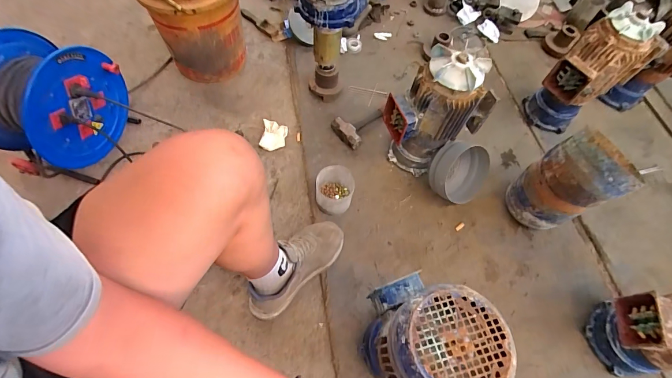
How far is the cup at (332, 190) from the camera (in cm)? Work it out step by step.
Endpoints: (335, 165), (335, 215)
Physical size ≈ 14.4 cm
Apparent size = 215 − 165 = 50 px
Focal length ≈ 330 px
Depth = focal length × physical size / apparent size = 330 × 14.4 / 50 = 95.0 cm
